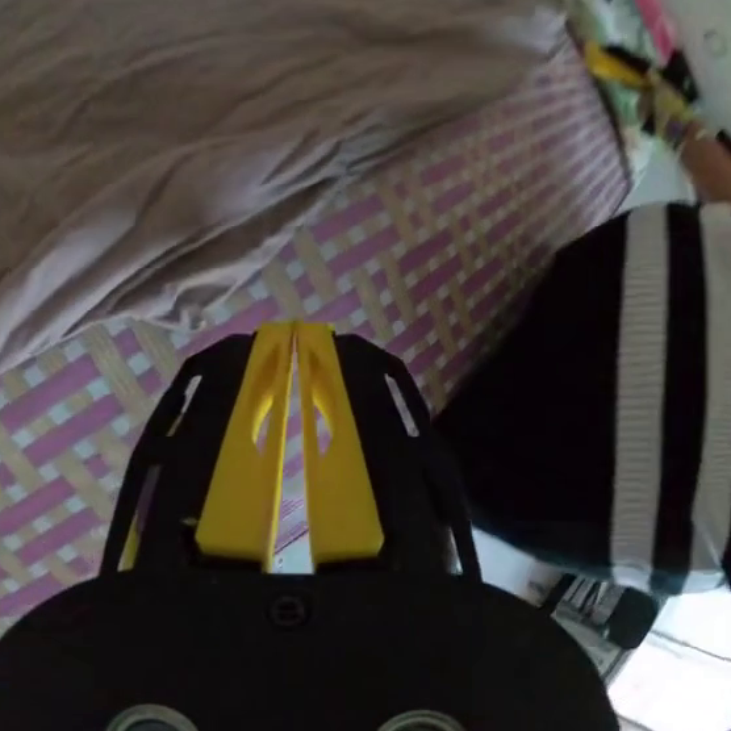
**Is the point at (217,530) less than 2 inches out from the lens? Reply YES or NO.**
NO

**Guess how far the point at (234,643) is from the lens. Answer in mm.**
The point at (234,643) sits about 43 millimeters away.

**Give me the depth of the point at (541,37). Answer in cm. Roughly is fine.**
The point at (541,37) sits about 31 centimeters away.

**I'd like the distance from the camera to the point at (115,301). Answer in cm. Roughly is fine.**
About 15 centimeters from the camera.

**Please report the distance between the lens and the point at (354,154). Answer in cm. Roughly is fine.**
Looks like 21 centimeters.

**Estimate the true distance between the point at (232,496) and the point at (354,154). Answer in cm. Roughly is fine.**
My estimate is 21 centimeters.

